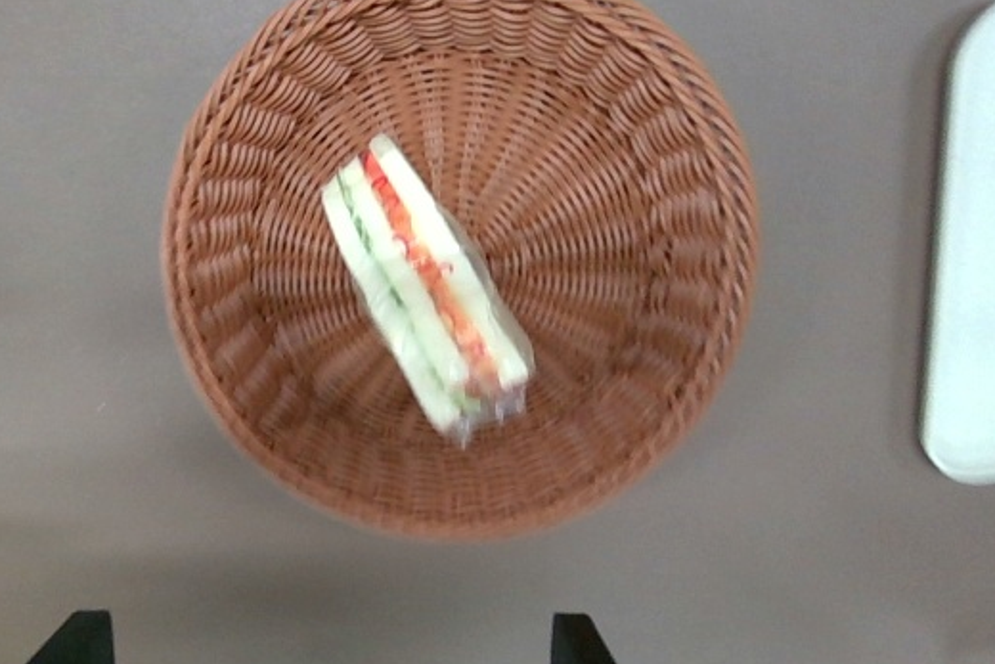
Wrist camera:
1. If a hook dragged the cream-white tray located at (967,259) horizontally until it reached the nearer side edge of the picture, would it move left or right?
right
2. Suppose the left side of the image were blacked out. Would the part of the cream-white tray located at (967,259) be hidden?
no
